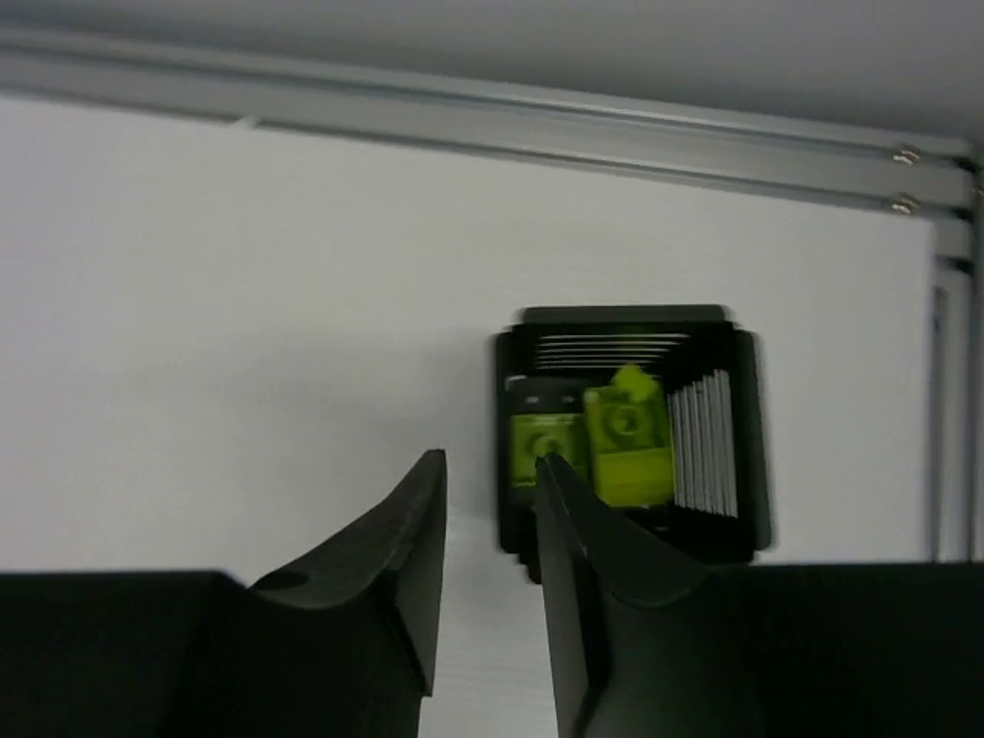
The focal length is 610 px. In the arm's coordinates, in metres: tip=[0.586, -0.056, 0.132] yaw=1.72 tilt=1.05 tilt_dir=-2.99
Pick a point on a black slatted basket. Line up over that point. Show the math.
Black slatted basket: pixel (701, 357)
Spot straight below the gripper: (494, 471)
Error right in the picture ≈ 0.075 m
Error up in the picture ≈ 0.041 m
Picture right, in the arm's axes = (cos(yaw), sin(yaw)) = (cos(1.72), sin(1.72)) = (-0.149, 0.989)
Picture up, in the arm's axes = (-sin(yaw), cos(yaw)) = (-0.989, -0.149)
Move = error right * picture right + error up * picture up = 0.075 * (-0.149, 0.989) + 0.041 * (-0.989, -0.149) = (-0.052, 0.068) m
Target = tip + move = (0.586, -0.056) + (-0.052, 0.068) = (0.534, 0.012) m
Length of the move = sqrt((-0.052)^2 + 0.068^2) = 0.086 m
Lined up before moving (within 0.02 m)? 0.086 >= 0.02, so no
